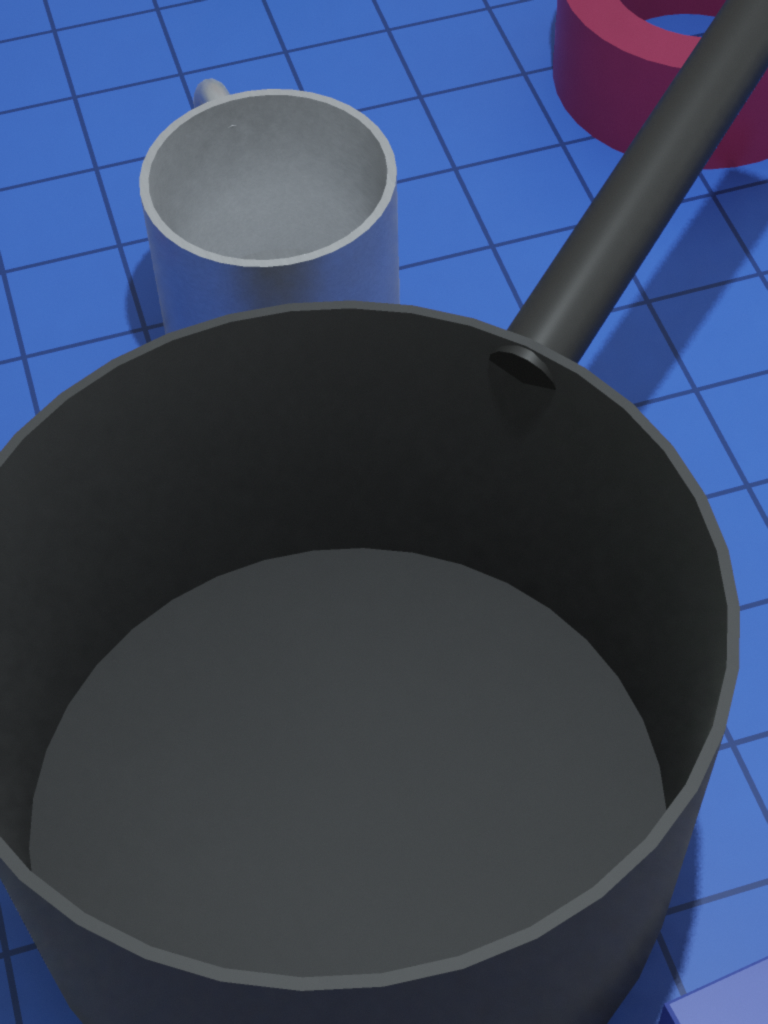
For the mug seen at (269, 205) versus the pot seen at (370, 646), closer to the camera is the pot.
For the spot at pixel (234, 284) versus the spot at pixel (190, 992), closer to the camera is the spot at pixel (190, 992).
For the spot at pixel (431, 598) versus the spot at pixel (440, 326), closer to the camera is the spot at pixel (440, 326).
